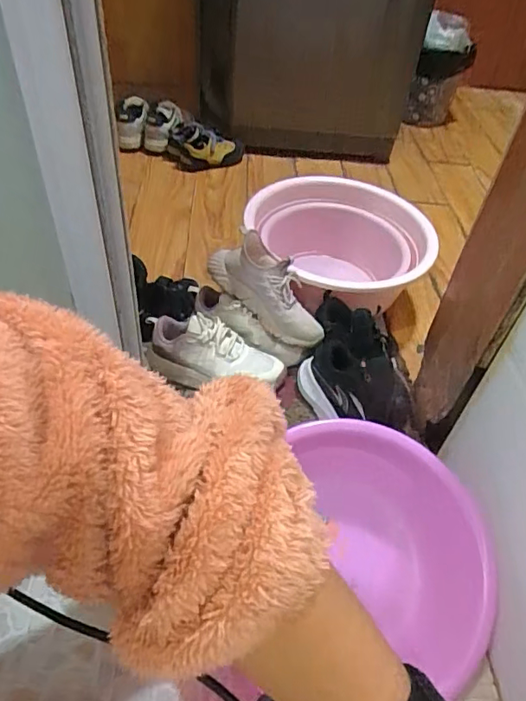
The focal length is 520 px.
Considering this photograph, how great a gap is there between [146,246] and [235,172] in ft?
1.031

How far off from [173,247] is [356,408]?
2.596 ft

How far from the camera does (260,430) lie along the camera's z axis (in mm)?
227

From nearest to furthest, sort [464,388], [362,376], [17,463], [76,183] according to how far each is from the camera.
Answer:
[17,463] < [76,183] < [464,388] < [362,376]

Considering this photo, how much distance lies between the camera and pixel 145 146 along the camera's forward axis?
153.9 centimetres

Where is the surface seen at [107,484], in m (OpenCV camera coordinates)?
(-0.059, 0.051, 0.198)

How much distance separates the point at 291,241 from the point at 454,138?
88.7cm

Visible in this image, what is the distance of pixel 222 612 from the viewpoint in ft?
0.636

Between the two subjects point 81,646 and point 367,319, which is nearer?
point 81,646

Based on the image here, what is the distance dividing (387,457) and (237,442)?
0.537m

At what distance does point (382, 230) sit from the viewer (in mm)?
1153

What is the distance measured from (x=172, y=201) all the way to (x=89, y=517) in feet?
4.223

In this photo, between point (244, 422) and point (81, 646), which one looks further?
point (81, 646)

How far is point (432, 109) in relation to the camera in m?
1.799

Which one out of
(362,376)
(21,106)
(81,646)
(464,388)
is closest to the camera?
(21,106)

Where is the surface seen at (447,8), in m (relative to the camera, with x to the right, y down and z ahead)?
(0.523, -0.969, 1.460)

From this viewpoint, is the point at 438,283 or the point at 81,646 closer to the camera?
the point at 81,646

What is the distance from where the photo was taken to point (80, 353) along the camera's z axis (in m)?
0.207

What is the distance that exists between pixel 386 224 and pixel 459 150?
75.2 cm

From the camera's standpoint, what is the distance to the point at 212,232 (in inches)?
51.53

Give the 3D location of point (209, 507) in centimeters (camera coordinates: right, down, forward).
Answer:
(-2.1, 6.1, 20.1)

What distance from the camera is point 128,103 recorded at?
4.949ft

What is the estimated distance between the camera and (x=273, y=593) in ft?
0.650
